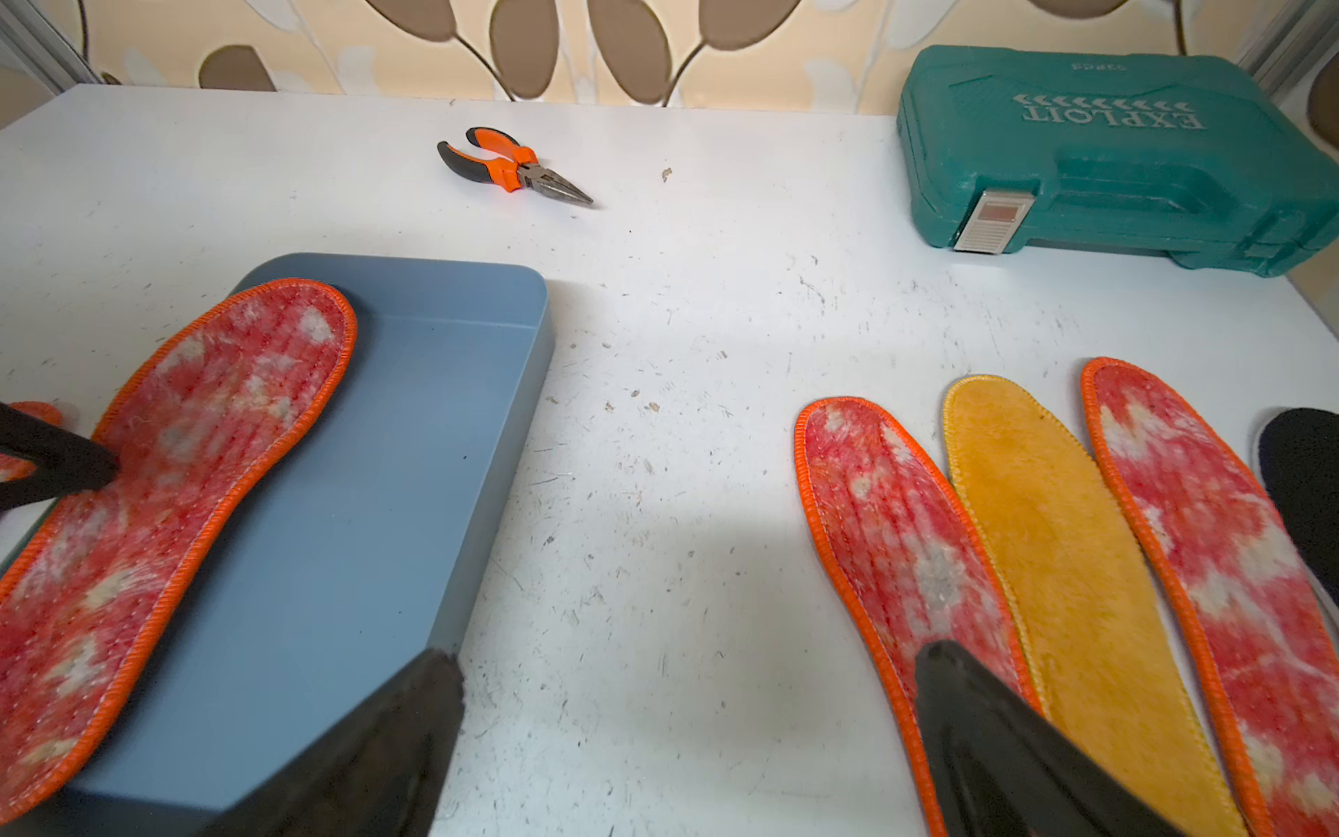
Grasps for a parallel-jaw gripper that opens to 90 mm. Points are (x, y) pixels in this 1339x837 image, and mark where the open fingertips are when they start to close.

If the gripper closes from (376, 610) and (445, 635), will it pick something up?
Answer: No

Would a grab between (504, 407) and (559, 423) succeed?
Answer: Yes

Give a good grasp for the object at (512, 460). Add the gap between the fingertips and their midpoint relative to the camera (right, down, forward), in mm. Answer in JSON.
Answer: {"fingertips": [[476, 465], [552, 477]], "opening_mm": 42, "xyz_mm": [-86, 30, 245]}

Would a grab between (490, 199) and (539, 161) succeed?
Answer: Yes

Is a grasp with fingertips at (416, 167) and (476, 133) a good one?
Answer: No

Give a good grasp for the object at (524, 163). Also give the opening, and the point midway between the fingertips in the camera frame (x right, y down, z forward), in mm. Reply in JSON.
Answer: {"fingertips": [[482, 199], [540, 158]], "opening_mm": 68, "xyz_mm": [-143, -186, 402]}

